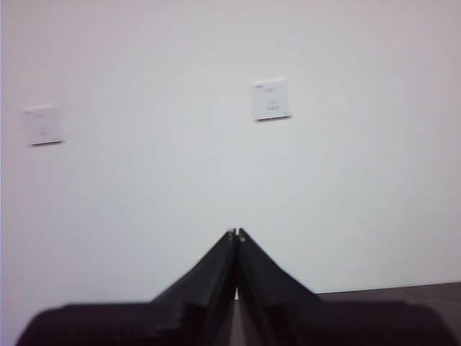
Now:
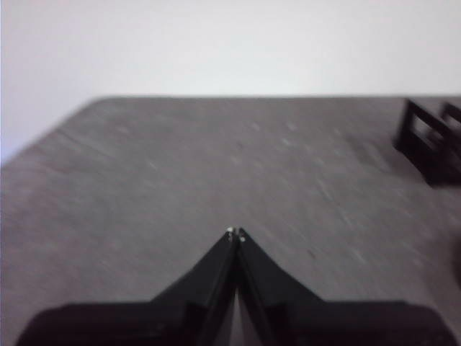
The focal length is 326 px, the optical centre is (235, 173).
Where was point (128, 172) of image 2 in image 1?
out of view
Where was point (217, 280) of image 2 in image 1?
on the gripper
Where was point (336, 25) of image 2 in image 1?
[330, 235]
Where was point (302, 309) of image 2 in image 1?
on the gripper
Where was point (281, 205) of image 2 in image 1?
out of view
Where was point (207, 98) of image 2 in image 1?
hidden
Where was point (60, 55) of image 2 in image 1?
[105, 278]
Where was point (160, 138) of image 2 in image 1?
out of view
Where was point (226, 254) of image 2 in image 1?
on the gripper
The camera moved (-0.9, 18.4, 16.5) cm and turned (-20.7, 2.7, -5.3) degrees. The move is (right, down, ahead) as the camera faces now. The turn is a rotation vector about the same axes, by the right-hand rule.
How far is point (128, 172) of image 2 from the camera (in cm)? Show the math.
Same point in image 1: out of view, so can't triangulate
Depth by eye ≈ 45.2 cm
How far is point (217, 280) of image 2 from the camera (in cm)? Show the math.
Same point in image 1: it moves with the camera, so can't triangulate
Depth by eye ≈ 8.9 cm
